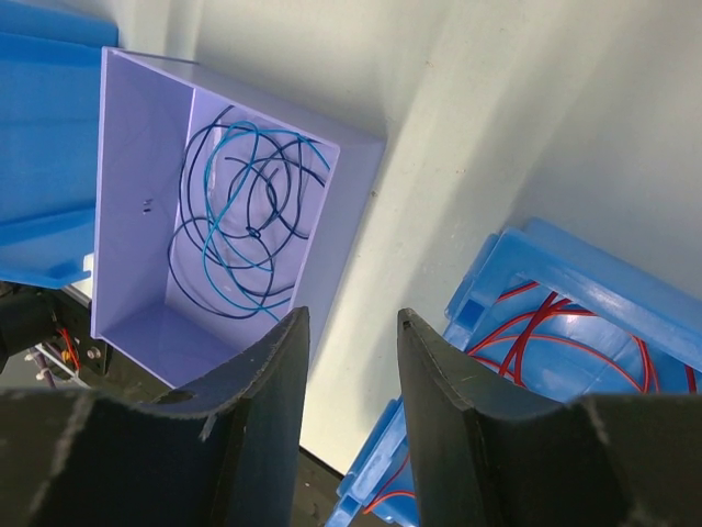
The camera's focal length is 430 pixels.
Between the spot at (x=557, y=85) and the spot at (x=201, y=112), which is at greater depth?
The spot at (x=201, y=112)
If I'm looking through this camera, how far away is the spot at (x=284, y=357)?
9.8cm
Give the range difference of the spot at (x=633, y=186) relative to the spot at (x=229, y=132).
-9.1cm
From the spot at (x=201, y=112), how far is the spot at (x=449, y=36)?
19.1cm
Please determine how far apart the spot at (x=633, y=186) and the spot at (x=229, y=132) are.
26.7cm
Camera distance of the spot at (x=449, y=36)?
24.4cm
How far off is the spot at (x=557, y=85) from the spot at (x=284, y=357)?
21.7cm
